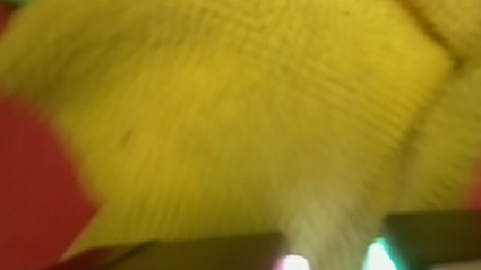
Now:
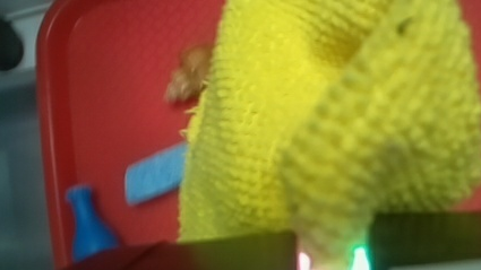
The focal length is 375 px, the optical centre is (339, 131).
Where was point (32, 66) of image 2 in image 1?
out of view
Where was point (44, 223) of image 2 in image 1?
out of view
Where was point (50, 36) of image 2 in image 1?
out of view
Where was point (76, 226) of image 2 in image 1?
out of view
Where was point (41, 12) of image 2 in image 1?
out of view
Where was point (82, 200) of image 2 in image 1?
out of view
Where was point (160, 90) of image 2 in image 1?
out of view
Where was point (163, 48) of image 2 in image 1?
out of view
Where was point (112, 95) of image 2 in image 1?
out of view
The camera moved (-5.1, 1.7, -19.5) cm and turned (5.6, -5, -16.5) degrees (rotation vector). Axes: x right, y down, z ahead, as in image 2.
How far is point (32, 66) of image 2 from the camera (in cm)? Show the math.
Match in image 1: out of view, so can't triangulate
Depth ≈ 28.0 cm
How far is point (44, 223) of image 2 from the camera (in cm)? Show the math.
Match in image 1: out of view, so can't triangulate
Depth ≈ 26.6 cm
